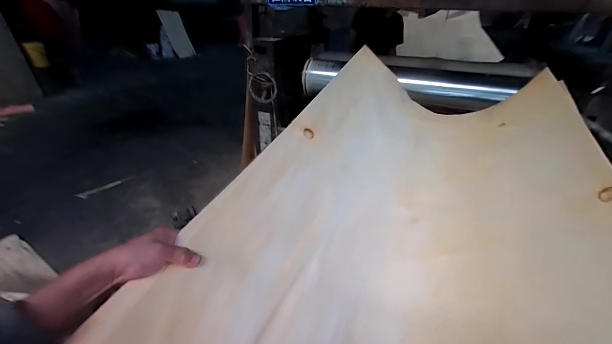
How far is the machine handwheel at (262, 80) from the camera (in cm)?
145.1
